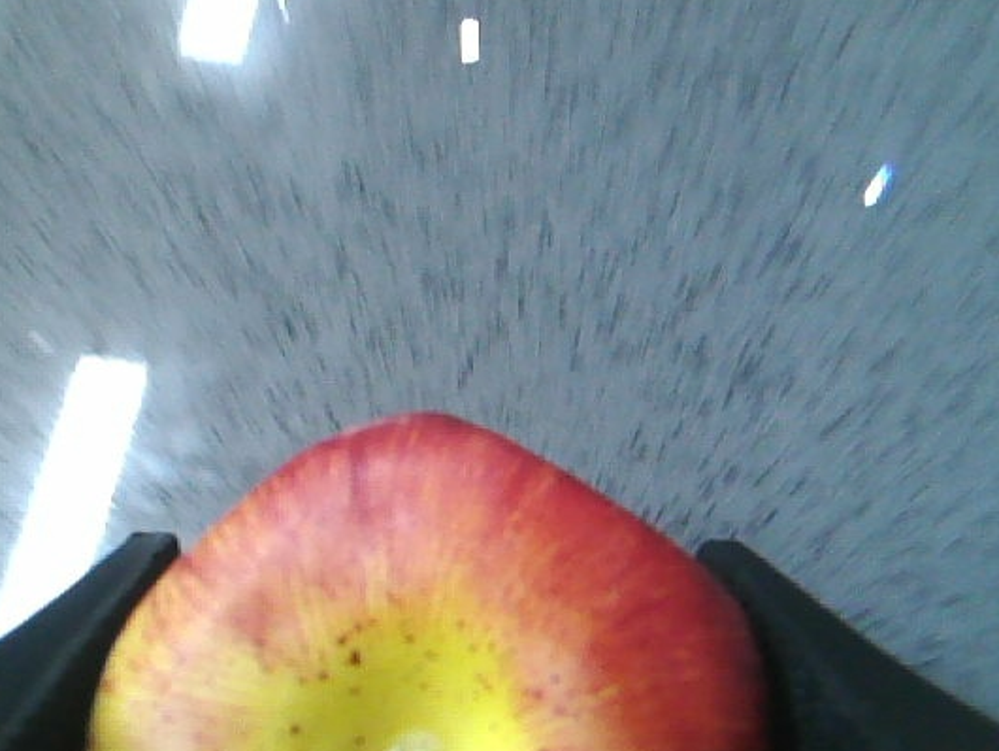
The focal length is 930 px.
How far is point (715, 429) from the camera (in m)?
0.218
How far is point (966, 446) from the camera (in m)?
0.214
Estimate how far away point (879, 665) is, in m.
0.085
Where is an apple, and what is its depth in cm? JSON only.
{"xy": [428, 648], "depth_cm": 8.5}
